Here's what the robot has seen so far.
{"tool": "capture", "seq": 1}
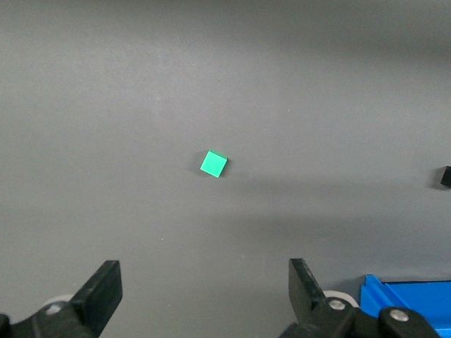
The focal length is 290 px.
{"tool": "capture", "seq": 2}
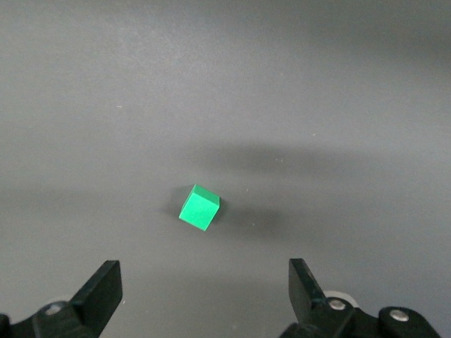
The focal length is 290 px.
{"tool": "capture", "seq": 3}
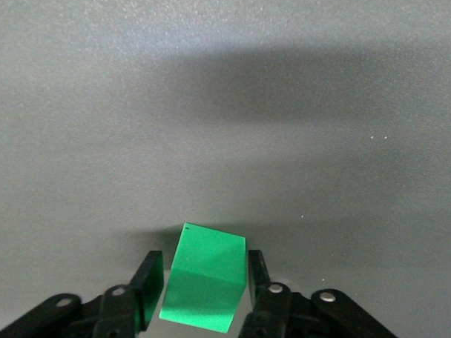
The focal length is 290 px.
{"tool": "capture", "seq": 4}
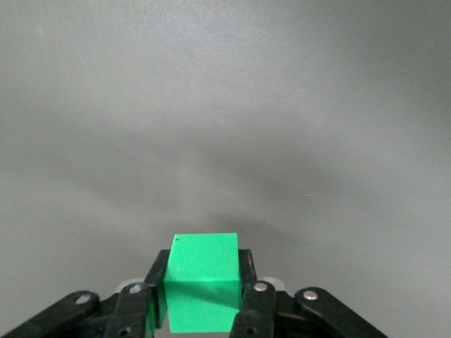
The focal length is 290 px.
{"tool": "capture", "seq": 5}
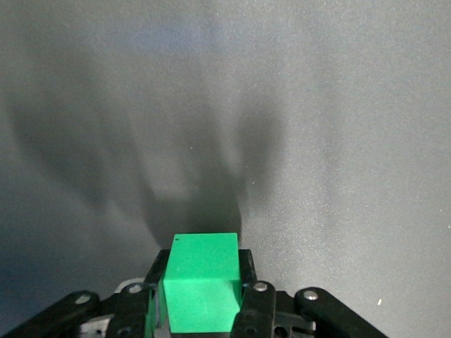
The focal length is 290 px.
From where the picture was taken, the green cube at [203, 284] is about 12.4 centimeters away.
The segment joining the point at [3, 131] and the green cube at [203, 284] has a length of 13.4 centimeters.
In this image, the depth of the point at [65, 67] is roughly 14.0 centimeters.
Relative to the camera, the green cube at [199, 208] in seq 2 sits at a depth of 32.5 centimeters.
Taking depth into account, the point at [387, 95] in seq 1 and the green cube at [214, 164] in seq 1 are 33.0 centimeters apart.
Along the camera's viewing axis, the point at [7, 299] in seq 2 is 38.3 centimeters out.
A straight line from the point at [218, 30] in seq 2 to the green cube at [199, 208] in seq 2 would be 19.8 centimeters long.
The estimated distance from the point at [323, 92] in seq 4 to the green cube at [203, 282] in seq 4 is 15.1 centimeters.
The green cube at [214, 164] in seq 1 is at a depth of 49.7 centimeters.
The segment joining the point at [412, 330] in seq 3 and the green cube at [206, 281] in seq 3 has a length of 14.2 centimeters.
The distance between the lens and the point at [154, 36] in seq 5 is 13.4 centimeters.
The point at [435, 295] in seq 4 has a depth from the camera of 24.5 centimeters.
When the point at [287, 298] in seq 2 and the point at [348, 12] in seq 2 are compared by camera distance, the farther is the point at [287, 298] in seq 2.
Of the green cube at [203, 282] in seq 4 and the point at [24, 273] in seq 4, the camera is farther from the point at [24, 273] in seq 4.
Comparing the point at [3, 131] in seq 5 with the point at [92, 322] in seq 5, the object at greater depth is the point at [3, 131] in seq 5.
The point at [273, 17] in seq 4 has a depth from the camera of 18.9 centimeters.
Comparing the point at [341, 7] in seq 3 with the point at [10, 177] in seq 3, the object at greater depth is the point at [10, 177] in seq 3.
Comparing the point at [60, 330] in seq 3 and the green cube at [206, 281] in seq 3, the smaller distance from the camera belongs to the point at [60, 330] in seq 3.
